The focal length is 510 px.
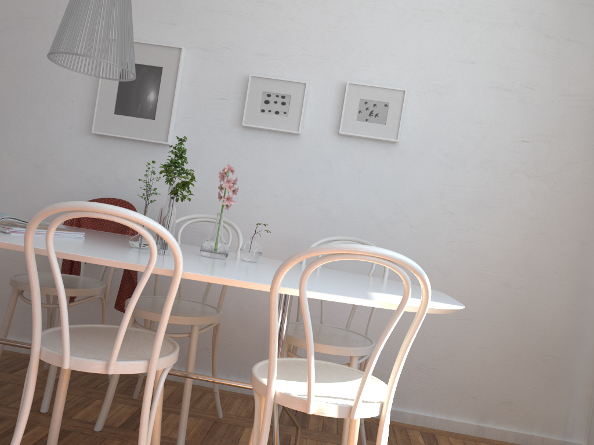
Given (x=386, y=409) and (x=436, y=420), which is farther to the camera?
(x=436, y=420)

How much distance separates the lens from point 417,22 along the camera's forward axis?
106 inches

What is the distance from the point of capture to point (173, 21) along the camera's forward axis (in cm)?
278

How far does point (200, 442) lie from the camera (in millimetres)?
2098

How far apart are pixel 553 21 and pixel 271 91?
149cm

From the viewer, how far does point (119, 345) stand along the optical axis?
1313 millimetres

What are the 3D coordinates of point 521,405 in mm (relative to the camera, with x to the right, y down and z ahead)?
(1159, 898, 2653)

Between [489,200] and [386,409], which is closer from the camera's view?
[386,409]

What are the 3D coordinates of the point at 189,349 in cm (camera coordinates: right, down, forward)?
(-43, 47, 205)

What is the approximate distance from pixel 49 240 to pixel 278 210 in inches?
62.3

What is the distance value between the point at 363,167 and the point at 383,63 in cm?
55

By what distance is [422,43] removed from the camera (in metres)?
2.68

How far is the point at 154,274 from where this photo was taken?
2799mm

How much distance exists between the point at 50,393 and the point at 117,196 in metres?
1.09

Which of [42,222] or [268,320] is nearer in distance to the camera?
[42,222]

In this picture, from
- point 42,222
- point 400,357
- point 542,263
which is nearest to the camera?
point 400,357

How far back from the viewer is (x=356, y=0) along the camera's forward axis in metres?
2.71

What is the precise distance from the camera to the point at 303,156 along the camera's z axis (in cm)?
273

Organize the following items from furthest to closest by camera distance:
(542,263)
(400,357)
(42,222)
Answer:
(542,263)
(42,222)
(400,357)

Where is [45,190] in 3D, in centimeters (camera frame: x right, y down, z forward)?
(-139, -22, 284)

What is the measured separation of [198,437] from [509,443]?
1586 millimetres

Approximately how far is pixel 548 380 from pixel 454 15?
1945mm

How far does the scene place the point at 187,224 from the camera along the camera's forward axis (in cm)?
246
